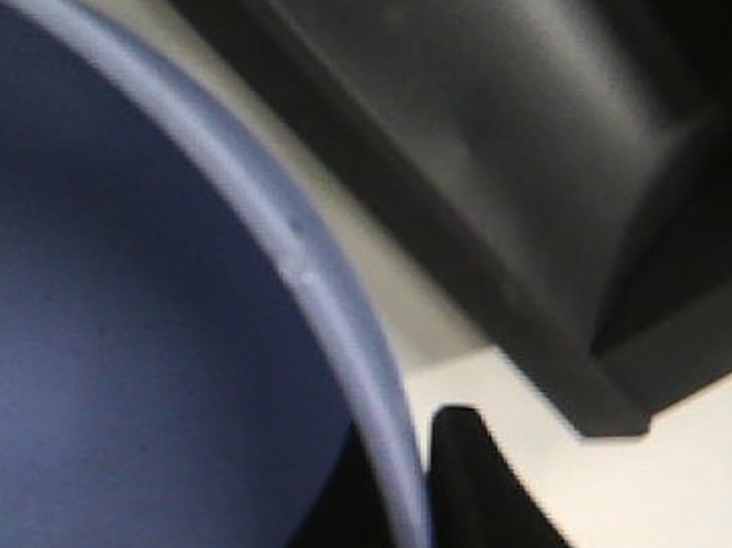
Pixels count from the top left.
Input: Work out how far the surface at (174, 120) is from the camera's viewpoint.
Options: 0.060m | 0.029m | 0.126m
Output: 0.126m
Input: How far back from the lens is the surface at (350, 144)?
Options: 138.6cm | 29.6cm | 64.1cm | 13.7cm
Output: 29.6cm
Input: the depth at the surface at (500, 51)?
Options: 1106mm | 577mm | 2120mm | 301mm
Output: 301mm
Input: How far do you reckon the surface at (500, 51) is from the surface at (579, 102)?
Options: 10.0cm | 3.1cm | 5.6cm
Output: 3.1cm
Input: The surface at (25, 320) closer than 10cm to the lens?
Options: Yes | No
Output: No
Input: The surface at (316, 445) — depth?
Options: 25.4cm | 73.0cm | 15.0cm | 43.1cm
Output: 15.0cm
